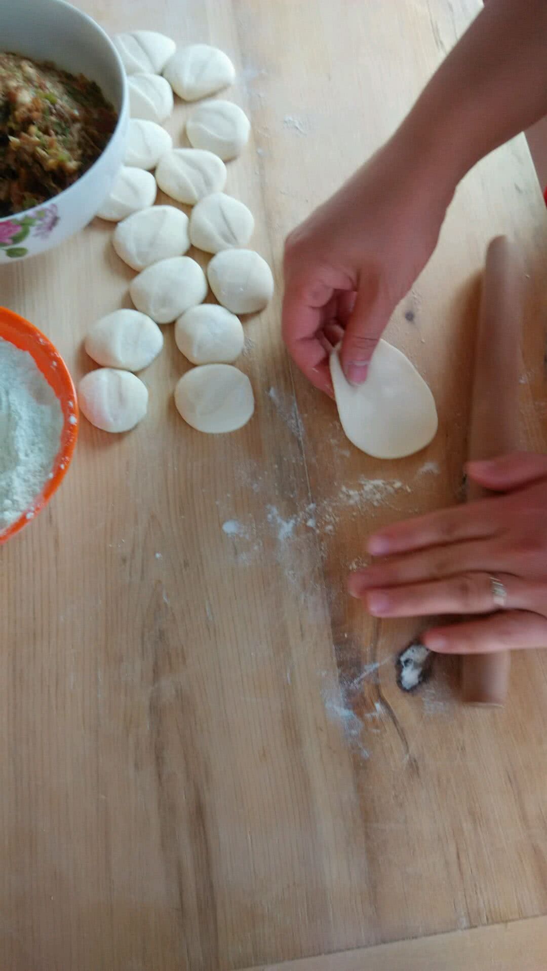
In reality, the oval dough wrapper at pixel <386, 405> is 6.0 cm wide.
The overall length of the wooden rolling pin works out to 29.6 cm.
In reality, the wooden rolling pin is 2.7 cm wide.
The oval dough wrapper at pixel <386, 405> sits 57.9 cm from the camera.
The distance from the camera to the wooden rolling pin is 56.4 cm.
